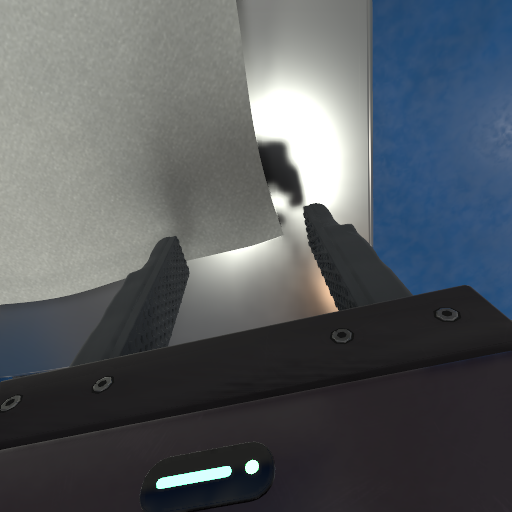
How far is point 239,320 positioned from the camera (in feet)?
0.832

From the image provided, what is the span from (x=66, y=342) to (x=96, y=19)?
21.2 centimetres

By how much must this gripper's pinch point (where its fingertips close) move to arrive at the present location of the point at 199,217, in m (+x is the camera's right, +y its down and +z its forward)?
(-0.029, -0.016, 0.028)

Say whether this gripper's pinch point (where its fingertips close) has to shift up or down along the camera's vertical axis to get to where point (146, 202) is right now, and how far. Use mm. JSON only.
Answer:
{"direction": "up", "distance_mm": 25}

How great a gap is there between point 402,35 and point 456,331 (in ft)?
3.781

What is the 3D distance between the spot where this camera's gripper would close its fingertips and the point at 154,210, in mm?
65

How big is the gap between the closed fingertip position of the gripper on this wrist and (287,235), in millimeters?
49

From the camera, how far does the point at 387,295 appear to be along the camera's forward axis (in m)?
0.093

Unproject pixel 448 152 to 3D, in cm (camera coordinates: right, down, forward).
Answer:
(62.0, -33.3, 109.5)

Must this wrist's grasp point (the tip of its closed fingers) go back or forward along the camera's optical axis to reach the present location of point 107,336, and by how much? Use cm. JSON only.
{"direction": "back", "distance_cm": 7.9}

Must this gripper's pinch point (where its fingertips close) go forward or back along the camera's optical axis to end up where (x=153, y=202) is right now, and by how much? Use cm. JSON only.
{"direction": "forward", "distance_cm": 2.3}

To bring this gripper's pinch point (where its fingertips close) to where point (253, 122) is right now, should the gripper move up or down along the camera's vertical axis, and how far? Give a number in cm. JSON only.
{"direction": "up", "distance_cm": 6.8}

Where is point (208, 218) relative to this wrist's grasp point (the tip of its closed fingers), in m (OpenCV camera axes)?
(-0.023, -0.015, 0.029)

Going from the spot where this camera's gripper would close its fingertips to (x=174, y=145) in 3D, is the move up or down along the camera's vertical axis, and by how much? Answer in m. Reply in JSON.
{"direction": "up", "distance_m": 0.055}

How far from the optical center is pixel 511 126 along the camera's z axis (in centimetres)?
106.7

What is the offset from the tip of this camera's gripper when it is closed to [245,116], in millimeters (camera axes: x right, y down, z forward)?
(1, -69, 3)

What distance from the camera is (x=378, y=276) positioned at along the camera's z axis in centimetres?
10.2

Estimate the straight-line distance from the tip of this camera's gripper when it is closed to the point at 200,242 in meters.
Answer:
0.046

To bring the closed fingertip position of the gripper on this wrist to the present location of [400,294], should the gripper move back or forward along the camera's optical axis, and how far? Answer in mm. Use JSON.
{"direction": "back", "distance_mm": 93}

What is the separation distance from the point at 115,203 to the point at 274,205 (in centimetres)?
9.8
